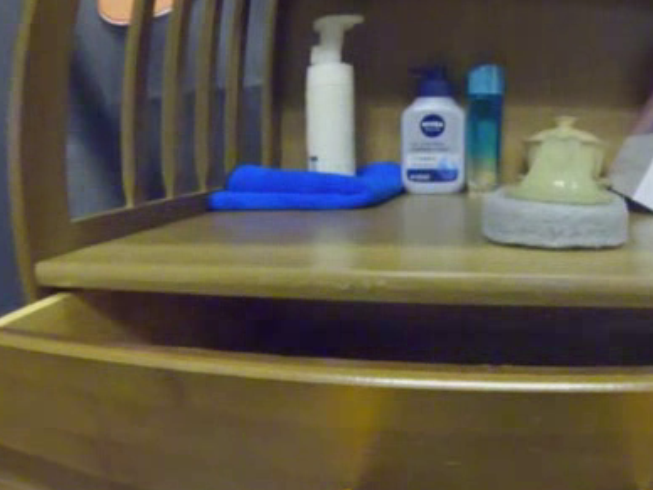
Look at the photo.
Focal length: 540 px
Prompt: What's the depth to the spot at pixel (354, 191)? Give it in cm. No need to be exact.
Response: ~42 centimeters

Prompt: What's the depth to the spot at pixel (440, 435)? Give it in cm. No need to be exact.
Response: ~13 centimeters

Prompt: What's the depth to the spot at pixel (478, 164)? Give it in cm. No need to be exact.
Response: ~50 centimeters

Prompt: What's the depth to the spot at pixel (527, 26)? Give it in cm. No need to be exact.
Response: ~48 centimeters

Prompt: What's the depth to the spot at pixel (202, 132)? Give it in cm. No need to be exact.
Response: ~45 centimeters

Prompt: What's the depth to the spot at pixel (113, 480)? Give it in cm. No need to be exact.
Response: ~18 centimeters

